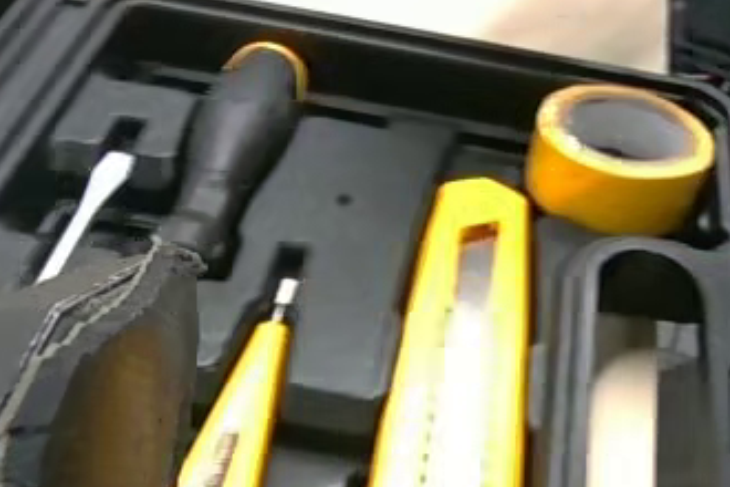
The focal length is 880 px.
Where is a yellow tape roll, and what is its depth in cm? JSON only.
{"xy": [618, 158], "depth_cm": 21.9}
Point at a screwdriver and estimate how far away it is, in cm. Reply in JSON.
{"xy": [246, 120], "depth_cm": 22.3}
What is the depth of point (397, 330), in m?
0.20
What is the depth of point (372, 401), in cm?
18.2
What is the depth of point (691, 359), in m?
0.21
